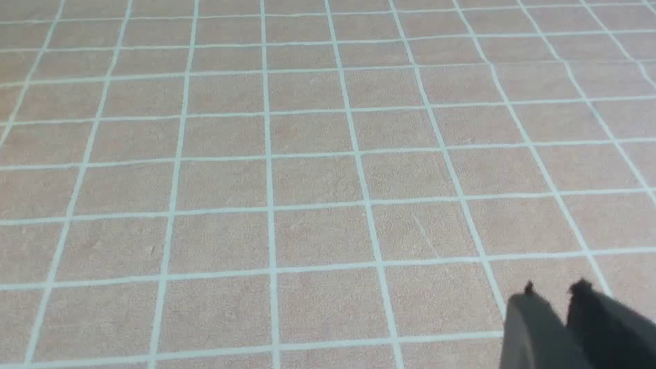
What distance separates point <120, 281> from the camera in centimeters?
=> 27 centimetres.
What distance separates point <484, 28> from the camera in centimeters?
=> 45 centimetres.
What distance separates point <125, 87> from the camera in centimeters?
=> 38 centimetres.
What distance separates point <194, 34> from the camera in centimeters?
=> 43 centimetres.
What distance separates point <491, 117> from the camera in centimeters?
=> 37 centimetres.
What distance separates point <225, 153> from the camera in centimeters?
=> 34 centimetres.
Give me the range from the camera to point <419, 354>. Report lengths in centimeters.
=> 25 centimetres.
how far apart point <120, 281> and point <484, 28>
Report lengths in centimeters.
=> 31 centimetres.
